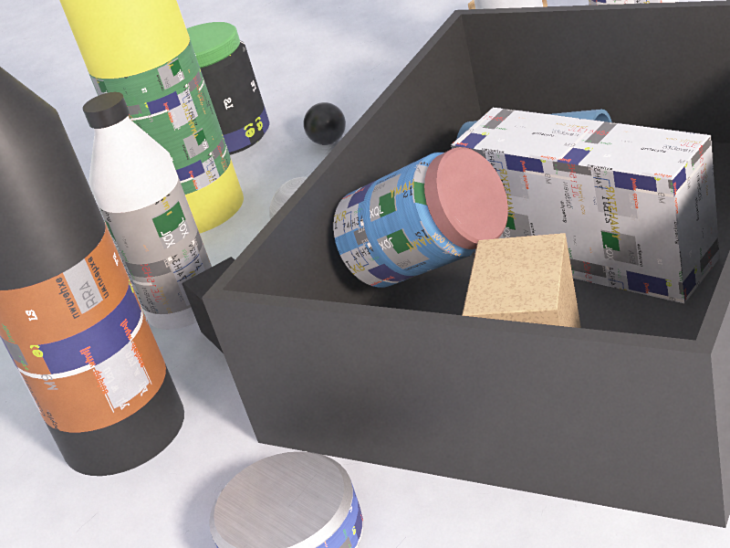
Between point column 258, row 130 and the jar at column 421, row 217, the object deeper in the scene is point column 258, row 130.
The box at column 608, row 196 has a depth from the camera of 74.8 cm.
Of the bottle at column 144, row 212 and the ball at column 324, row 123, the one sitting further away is the ball.
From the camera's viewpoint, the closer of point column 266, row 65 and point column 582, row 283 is point column 582, row 283.
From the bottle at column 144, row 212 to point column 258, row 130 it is 30.2 cm.
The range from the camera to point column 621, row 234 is 76.0 cm.
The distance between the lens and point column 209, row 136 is 97.2 cm.
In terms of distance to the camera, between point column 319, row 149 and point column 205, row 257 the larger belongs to point column 319, row 149.
